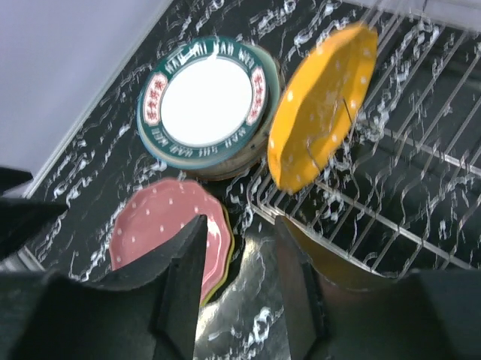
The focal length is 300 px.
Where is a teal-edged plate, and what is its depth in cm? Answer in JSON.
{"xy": [203, 99], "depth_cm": 45.5}
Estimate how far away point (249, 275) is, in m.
0.425
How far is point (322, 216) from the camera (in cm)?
41.7
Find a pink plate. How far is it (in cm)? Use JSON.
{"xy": [161, 208], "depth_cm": 46.7}
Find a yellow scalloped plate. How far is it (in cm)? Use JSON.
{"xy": [313, 116], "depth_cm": 29.1}
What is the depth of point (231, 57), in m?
0.447
